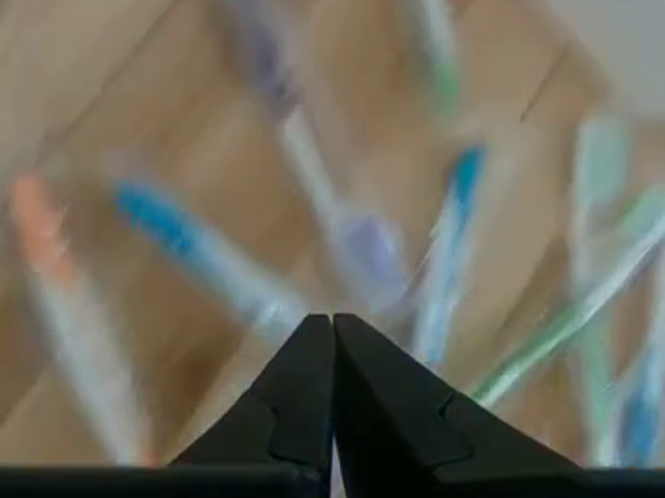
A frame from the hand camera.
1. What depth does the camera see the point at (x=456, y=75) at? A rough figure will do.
About 0.21m
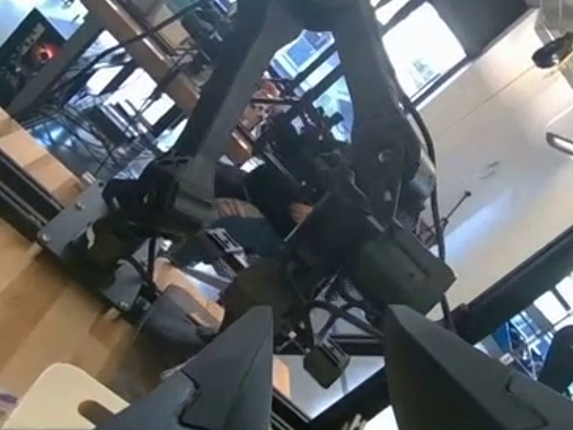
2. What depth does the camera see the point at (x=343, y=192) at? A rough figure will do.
About 0.43m
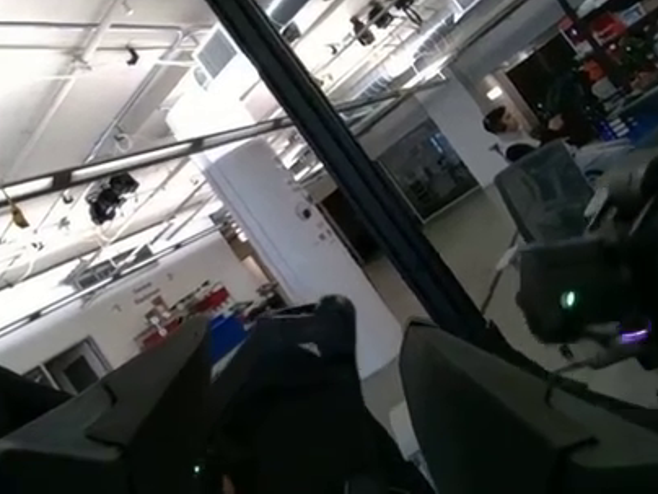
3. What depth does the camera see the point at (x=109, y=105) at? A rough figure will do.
About 3.69m
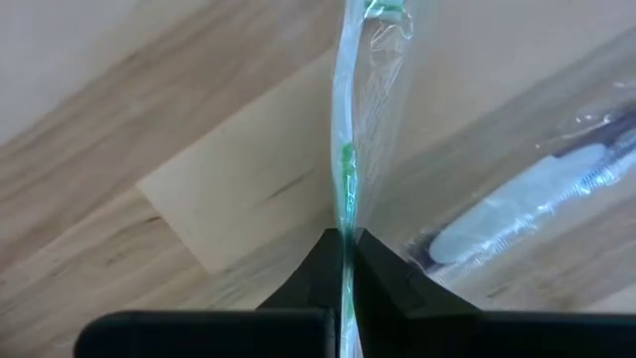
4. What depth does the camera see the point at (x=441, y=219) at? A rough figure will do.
About 0.11m
